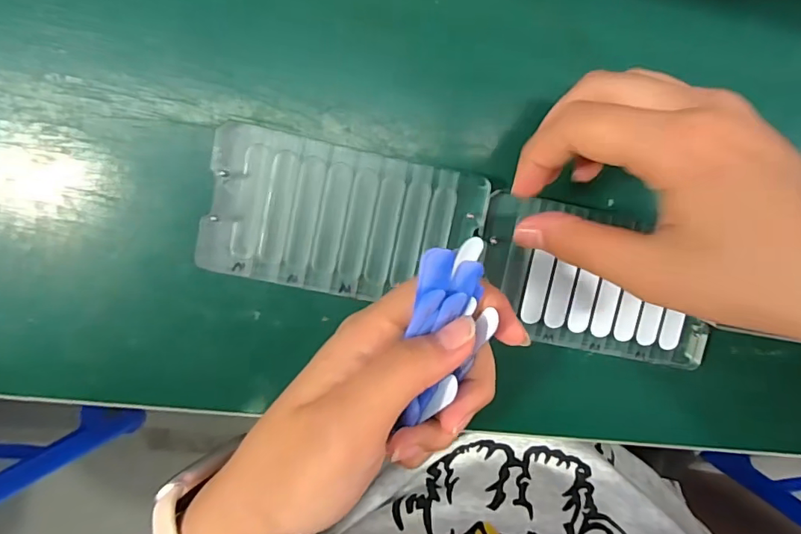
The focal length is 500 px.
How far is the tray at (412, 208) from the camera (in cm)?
23.9
